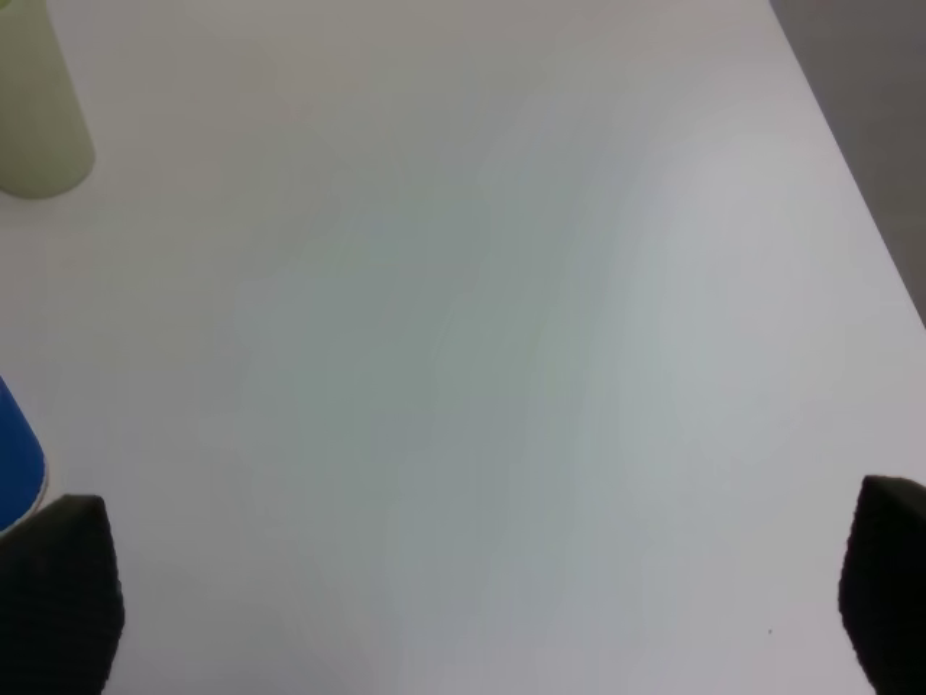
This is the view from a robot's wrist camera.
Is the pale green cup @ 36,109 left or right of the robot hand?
It's left for the pale green cup @ 36,109.
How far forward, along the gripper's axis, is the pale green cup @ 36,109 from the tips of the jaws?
31.5cm or so.
